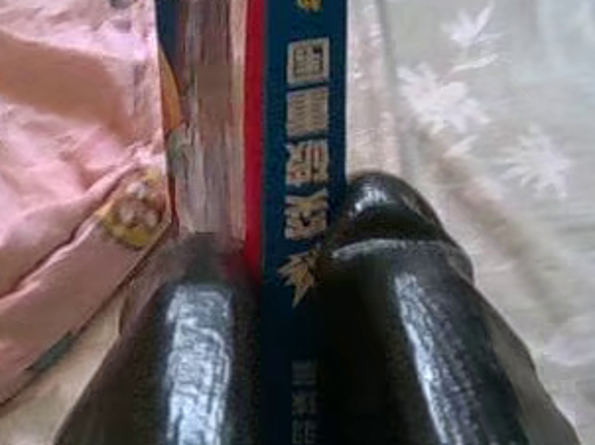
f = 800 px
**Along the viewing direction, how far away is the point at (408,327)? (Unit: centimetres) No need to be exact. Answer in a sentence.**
From where the picture was taken, the point at (408,327) is about 7 cm away.

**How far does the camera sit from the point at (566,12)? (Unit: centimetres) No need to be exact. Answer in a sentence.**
In this image, the depth of the point at (566,12) is roughly 73 cm.

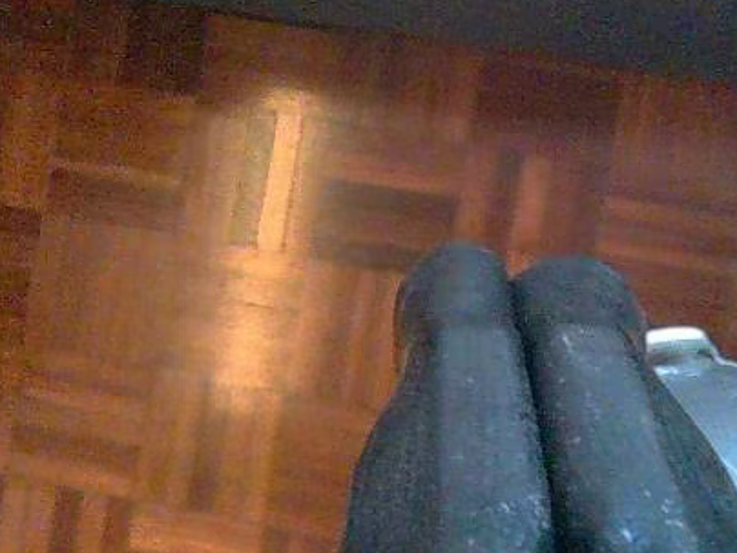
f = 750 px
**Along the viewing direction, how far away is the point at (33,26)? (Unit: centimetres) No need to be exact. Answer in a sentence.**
From where the picture was taken, the point at (33,26) is about 70 cm away.

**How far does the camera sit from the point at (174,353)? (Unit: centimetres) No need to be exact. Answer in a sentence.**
In this image, the depth of the point at (174,353) is roughly 71 cm.

